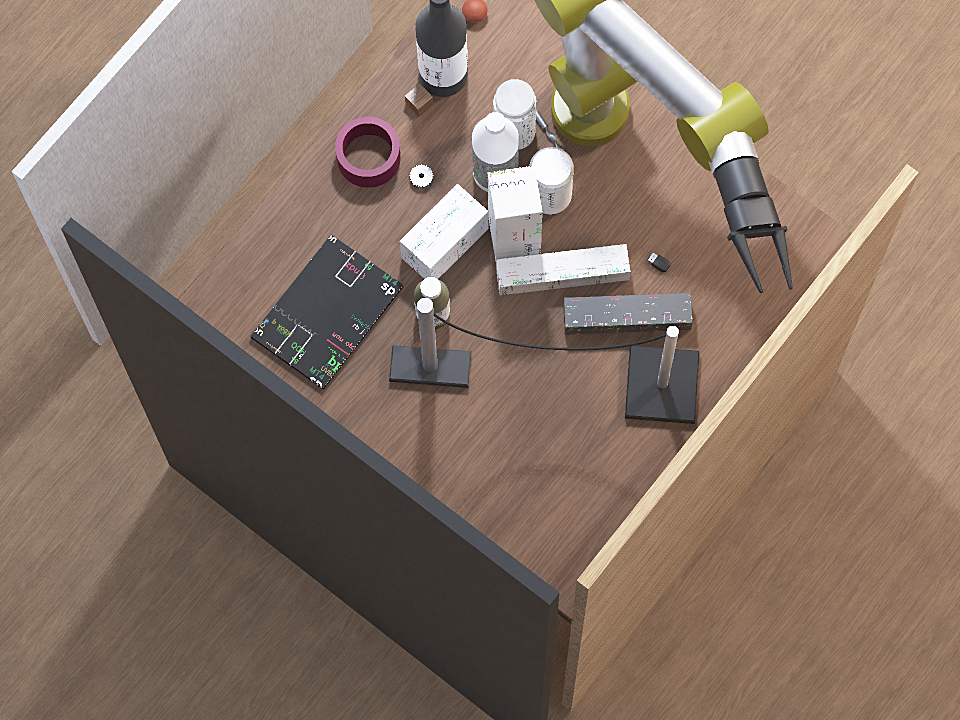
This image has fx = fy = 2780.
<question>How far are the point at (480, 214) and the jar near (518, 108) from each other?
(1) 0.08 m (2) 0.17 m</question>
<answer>(2) 0.17 m</answer>
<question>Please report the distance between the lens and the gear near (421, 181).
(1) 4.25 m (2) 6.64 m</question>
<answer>(1) 4.25 m</answer>
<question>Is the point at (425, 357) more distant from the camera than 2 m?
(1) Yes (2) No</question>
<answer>(1) Yes</answer>
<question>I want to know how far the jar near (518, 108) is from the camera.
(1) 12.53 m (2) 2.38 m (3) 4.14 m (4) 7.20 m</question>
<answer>(3) 4.14 m</answer>
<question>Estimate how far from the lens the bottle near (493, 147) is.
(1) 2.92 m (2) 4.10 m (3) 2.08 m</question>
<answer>(2) 4.10 m</answer>
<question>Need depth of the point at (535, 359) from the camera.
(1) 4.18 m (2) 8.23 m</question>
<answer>(1) 4.18 m</answer>
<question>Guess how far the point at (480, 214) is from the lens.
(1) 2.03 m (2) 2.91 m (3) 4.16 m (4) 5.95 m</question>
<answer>(3) 4.16 m</answer>
